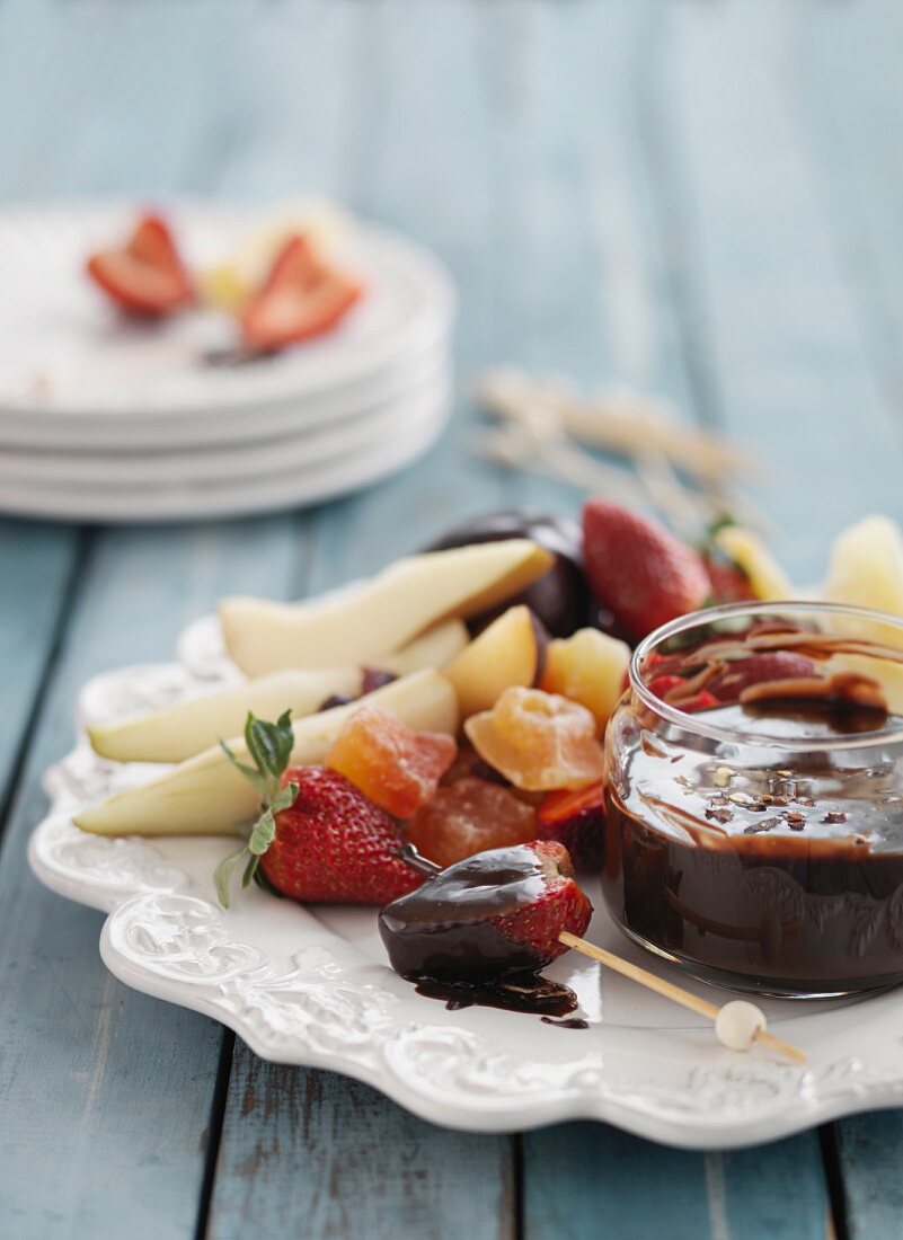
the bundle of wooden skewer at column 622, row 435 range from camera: 81.1 cm
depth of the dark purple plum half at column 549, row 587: 58.0 cm
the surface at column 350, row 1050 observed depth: 46.3 cm
